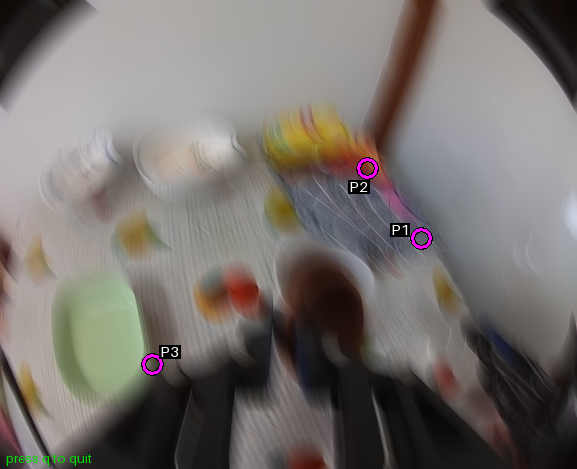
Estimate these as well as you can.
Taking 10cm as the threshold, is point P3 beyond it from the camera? Yes.
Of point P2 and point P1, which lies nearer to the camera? Point P1.
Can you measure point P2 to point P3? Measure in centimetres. 50.9cm.
